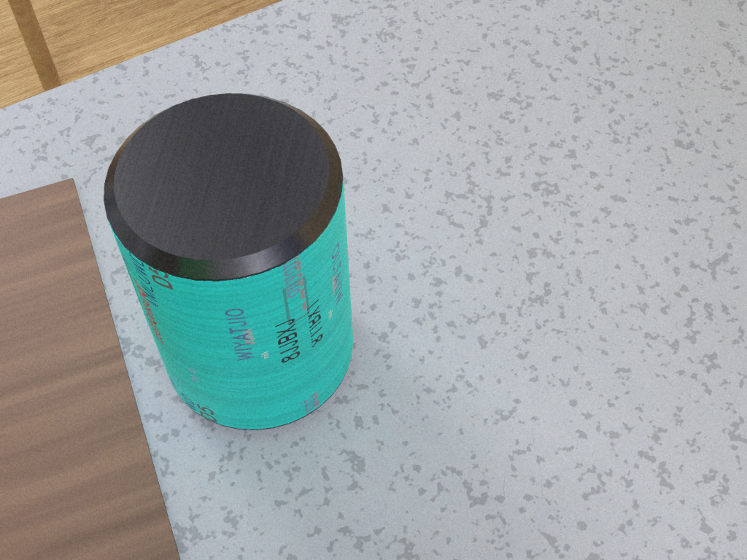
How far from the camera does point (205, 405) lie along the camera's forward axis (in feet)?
1.20

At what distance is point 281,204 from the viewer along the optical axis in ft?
0.99

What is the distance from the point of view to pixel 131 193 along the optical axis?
0.996 feet

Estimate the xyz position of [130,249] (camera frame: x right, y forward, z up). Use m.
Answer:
(-0.072, 0.297, 0.009)

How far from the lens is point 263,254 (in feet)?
0.96

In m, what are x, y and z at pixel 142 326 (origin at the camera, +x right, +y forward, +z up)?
(-0.093, 0.406, -0.019)

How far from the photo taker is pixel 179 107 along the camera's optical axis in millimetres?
323

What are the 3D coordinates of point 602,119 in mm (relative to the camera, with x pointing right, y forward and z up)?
(106, 465, 74)

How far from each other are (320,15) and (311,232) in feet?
0.79

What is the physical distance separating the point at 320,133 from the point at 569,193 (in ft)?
0.53

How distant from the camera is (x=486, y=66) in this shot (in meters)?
0.48

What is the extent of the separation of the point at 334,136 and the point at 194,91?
73 mm

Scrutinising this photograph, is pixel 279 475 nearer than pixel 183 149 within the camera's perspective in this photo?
No

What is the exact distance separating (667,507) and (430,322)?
0.11 metres

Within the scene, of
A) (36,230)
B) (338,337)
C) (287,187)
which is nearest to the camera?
(287,187)

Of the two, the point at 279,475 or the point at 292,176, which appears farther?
the point at 279,475

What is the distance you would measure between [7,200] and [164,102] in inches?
3.39

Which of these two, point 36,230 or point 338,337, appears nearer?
point 338,337

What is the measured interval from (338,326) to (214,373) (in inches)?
1.81

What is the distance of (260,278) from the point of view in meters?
0.29

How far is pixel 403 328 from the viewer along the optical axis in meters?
0.40

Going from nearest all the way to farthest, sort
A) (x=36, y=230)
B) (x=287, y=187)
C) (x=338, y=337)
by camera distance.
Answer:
(x=287, y=187), (x=338, y=337), (x=36, y=230)

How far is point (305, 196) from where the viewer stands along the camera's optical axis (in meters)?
0.30
